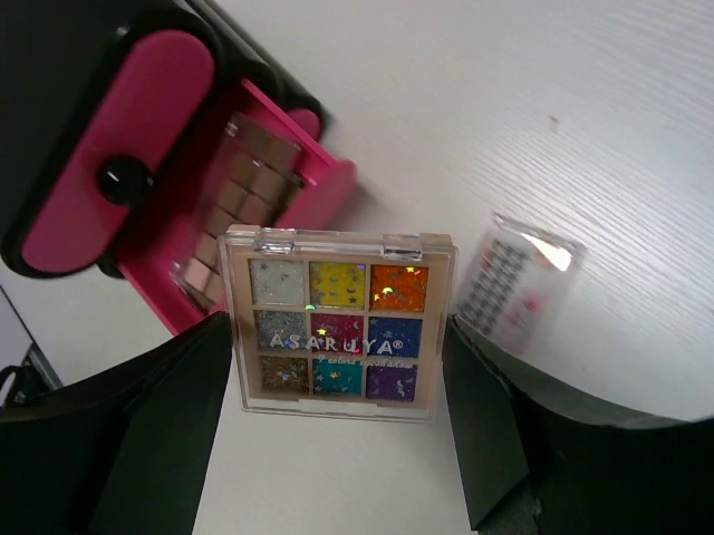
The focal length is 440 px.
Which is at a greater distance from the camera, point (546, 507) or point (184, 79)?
point (184, 79)
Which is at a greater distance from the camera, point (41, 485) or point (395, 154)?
point (395, 154)
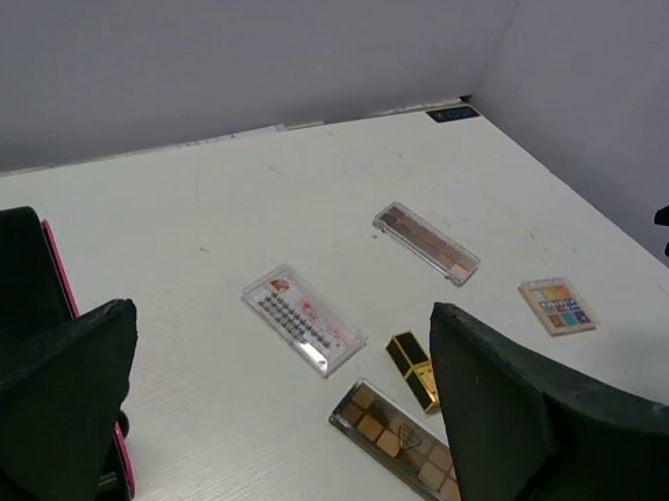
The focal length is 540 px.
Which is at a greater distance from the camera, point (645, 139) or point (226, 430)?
point (645, 139)
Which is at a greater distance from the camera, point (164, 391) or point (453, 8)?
point (453, 8)
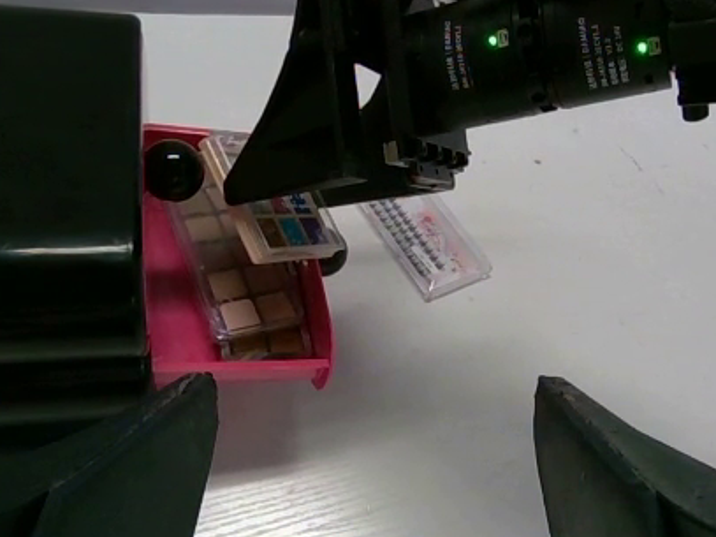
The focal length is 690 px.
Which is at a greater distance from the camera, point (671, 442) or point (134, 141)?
point (671, 442)
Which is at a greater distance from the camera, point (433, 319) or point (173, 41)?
point (173, 41)
